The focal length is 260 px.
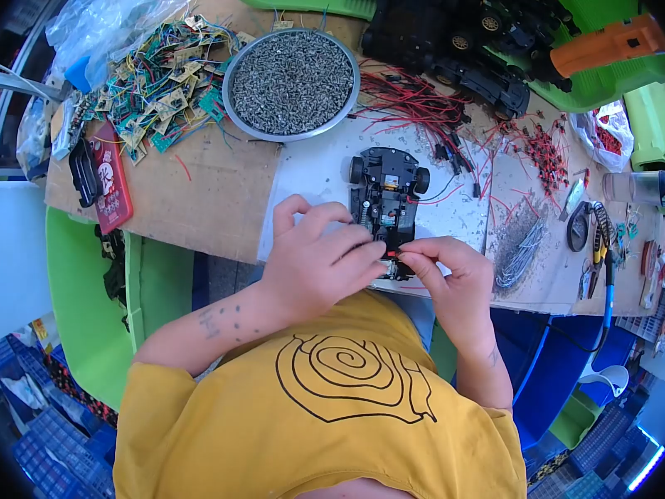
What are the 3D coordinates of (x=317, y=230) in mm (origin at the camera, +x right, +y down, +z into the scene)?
(-12, -15, 203)

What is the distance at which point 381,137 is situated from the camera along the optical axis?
0.275 m

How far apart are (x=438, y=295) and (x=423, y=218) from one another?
0.353 ft

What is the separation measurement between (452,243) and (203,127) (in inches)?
12.12

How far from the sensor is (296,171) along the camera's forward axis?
279 mm

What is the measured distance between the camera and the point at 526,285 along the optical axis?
0.310 m

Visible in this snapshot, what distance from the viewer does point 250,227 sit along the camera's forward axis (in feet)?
0.941

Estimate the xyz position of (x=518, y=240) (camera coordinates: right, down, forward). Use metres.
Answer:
(0.271, -0.010, 0.300)

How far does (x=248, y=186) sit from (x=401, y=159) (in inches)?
6.92

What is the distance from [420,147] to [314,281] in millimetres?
208

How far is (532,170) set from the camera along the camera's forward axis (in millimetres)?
284

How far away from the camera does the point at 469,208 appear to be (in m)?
0.292

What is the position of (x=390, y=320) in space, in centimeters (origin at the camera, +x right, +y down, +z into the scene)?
(8.4, 10.3, 35.3)

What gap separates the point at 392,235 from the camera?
279 millimetres

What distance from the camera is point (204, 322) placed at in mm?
234

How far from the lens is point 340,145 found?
0.276 m
